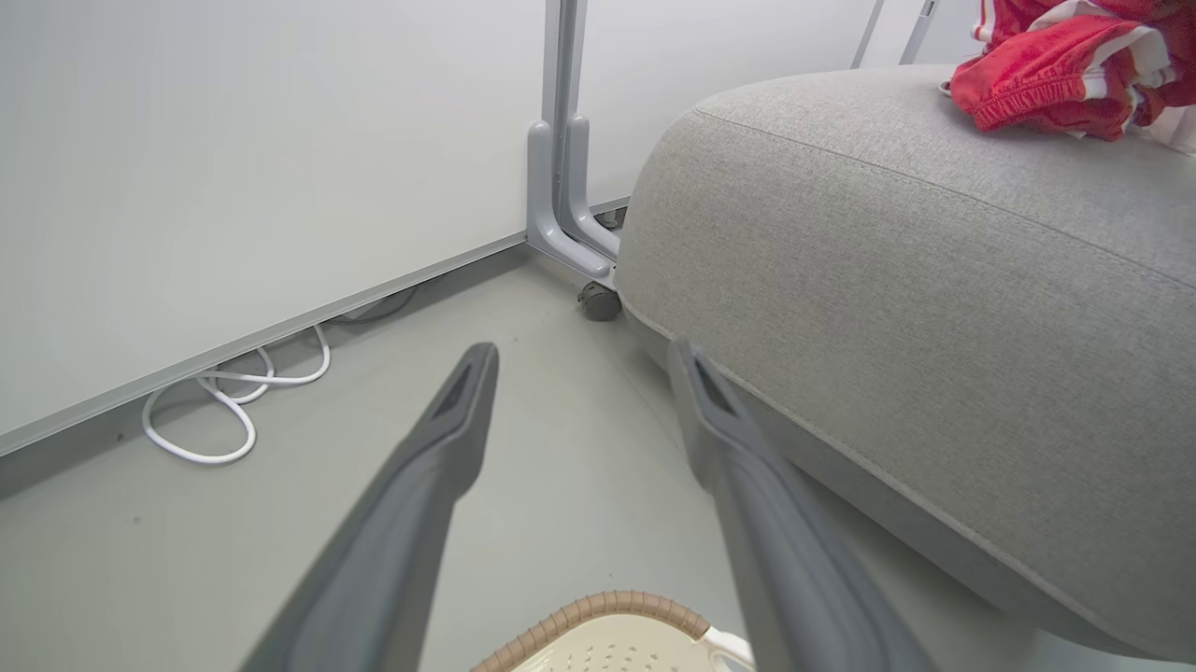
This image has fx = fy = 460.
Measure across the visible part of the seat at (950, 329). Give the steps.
Physical size ≈ 33.6 cm
Opposite edges: (879, 522), (1024, 131)
Size in pixels = √((1024 - 879)² + (522 - 131)²) = 417 px
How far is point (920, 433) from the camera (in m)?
0.332
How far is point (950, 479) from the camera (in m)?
0.327
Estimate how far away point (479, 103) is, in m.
0.551
